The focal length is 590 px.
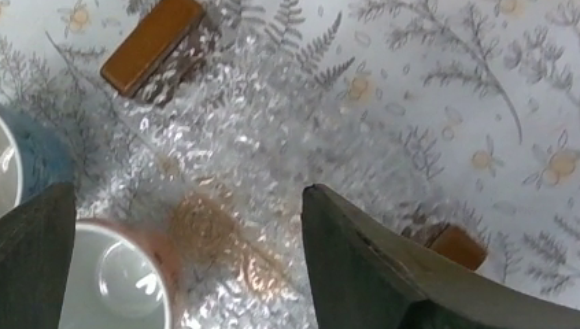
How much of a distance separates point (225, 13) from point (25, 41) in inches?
5.21

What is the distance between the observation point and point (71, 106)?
0.359m

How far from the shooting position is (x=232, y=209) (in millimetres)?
358

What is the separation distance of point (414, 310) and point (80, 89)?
32.3 centimetres

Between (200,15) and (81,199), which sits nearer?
(200,15)

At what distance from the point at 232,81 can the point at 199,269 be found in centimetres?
11.5

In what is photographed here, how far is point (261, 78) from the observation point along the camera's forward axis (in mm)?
358

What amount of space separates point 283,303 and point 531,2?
0.224 m

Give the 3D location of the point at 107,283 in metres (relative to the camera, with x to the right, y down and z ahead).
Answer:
(-0.111, 0.073, 0.354)

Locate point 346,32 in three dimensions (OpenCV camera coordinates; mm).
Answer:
(32, -79, 358)

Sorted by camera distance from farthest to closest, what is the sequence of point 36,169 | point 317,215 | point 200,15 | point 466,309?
point 200,15, point 36,169, point 317,215, point 466,309

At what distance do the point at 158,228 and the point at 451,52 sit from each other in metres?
0.201

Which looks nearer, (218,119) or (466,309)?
(466,309)

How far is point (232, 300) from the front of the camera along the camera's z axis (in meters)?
0.358

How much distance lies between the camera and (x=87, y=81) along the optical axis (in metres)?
0.359

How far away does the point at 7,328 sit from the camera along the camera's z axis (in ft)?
0.298

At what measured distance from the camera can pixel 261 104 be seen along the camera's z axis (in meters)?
0.358

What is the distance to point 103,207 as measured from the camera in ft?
1.176

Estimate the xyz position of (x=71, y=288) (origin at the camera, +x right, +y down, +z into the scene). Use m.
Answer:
(-0.127, 0.073, 0.334)

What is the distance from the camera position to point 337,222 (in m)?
0.117

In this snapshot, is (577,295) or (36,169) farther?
(577,295)

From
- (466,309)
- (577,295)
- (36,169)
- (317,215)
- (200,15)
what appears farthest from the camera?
(577,295)

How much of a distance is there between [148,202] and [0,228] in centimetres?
25.7
